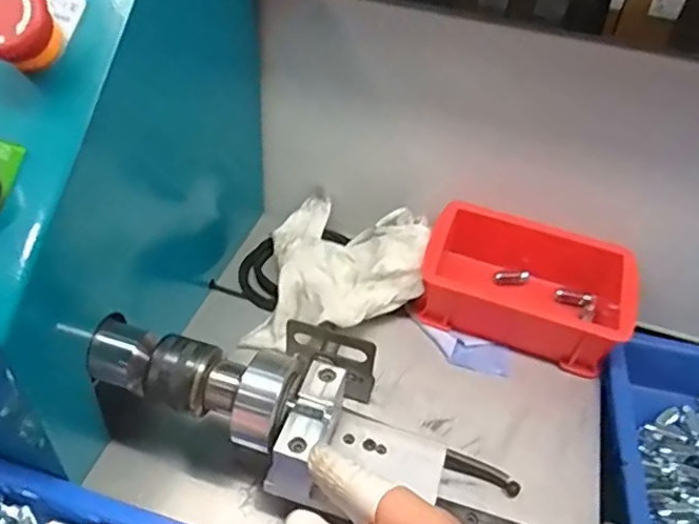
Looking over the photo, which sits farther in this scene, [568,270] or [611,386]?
[568,270]

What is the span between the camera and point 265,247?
0.524 metres

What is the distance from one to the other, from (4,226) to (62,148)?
1.77 inches

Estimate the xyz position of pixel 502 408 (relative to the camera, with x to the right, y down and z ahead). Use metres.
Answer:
(0.106, 0.102, 0.429)

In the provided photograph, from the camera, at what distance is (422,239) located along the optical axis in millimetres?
477

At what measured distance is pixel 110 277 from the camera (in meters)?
0.472

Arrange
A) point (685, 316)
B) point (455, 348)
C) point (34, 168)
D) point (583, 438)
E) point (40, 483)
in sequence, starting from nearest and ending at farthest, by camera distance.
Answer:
point (34, 168)
point (40, 483)
point (583, 438)
point (455, 348)
point (685, 316)

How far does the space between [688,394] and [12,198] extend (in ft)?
1.548

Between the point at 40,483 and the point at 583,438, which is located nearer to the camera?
the point at 40,483

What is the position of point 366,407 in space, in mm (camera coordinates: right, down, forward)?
(12, 100, 421)

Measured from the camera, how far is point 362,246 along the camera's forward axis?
494 millimetres

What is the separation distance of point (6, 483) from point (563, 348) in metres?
0.379

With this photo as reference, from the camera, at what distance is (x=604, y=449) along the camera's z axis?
410mm

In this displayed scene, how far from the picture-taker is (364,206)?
0.560 meters

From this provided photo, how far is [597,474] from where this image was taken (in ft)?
1.310

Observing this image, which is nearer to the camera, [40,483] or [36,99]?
[36,99]

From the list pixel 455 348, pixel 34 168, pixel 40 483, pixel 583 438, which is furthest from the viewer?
pixel 455 348

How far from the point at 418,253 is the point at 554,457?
6.75 inches

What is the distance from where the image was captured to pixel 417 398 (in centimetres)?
43.1

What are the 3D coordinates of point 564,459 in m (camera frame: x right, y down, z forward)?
(0.142, 0.130, 0.407)

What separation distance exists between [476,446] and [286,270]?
188 millimetres

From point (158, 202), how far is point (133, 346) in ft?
0.672

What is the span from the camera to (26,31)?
27.1cm
